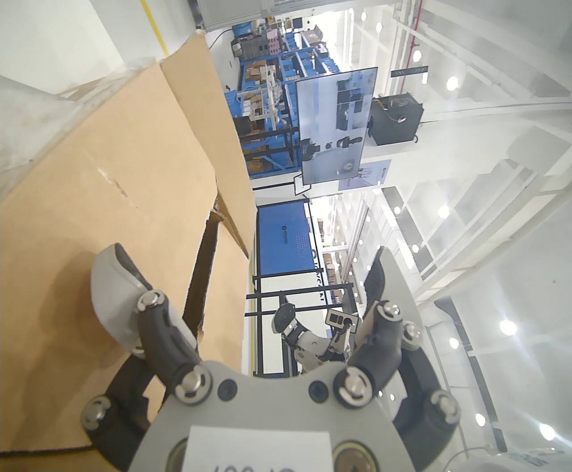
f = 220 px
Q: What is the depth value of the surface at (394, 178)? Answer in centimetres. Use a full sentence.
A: Along the camera's viewing axis, the surface at (394, 178) is 377.3 cm out.
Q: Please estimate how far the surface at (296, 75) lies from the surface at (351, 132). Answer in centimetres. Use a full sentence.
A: Measured in 3D, the distance from the surface at (296, 75) to the surface at (351, 132) is 261.5 cm.
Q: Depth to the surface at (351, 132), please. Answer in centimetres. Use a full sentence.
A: The surface at (351, 132) sits 248.5 cm from the camera.
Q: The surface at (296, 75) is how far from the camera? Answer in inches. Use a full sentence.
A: In this image, the depth of the surface at (296, 75) is roughly 162.3 in.
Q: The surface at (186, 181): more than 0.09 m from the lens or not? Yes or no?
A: yes
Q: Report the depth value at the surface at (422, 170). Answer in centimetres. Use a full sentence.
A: In this image, the depth of the surface at (422, 170) is roughly 366.5 cm.
